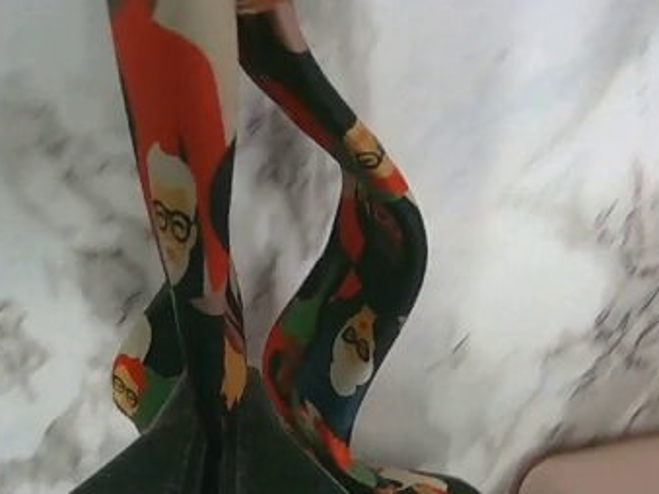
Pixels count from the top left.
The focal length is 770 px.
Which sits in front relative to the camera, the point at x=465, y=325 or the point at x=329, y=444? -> the point at x=329, y=444
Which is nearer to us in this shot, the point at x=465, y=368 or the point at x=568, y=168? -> the point at x=568, y=168
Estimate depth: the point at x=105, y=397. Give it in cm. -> roughly 21.7 centimeters
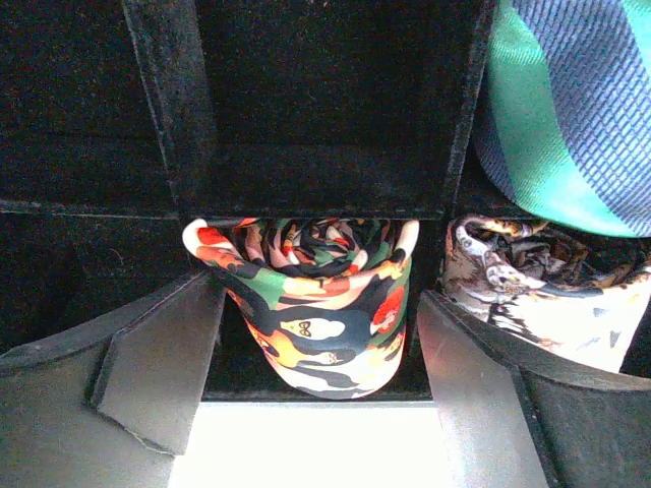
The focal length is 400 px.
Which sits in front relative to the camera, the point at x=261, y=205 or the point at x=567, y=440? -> the point at x=567, y=440
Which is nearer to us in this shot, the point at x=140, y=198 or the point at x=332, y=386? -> the point at x=140, y=198
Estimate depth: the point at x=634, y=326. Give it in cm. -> roughly 15.1 centimeters
